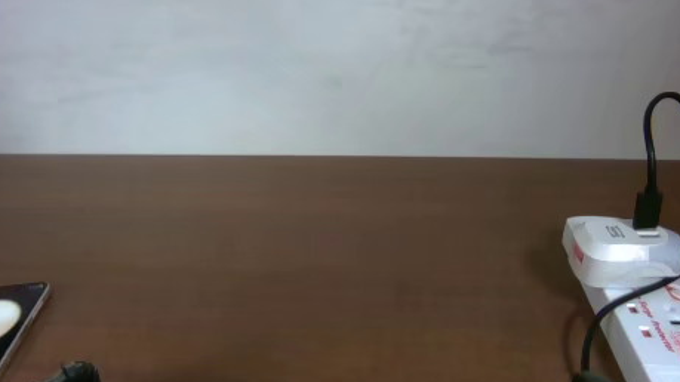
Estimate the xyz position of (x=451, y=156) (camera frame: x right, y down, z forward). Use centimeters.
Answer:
(14.2, -4.4, 62.0)

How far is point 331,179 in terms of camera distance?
0.575m

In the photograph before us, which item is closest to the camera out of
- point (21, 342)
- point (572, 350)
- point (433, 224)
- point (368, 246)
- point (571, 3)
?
point (572, 350)

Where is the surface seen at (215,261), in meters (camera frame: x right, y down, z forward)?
(-0.113, 0.064, 0.434)

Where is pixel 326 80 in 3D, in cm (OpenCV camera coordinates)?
(-1.6, -13.5, 59.6)

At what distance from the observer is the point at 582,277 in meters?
0.340

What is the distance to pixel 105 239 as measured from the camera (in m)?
0.477

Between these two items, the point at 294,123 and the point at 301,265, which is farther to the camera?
the point at 294,123

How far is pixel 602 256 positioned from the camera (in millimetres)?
327

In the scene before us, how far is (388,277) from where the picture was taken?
404 mm

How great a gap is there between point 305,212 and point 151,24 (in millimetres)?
307

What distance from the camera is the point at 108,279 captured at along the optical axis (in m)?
0.417

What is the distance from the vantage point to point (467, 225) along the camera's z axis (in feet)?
1.554

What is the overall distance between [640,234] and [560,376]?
11.8 centimetres

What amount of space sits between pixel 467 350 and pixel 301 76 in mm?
393

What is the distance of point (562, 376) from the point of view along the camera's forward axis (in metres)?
0.303

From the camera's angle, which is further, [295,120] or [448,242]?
[295,120]

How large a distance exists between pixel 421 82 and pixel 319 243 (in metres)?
0.250

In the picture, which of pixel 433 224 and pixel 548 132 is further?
pixel 548 132

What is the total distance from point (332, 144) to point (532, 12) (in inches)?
10.88

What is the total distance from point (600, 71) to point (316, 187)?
35.1cm

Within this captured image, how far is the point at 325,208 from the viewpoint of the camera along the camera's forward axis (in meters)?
0.516

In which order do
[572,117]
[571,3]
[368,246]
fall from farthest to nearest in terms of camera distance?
[572,117] → [571,3] → [368,246]
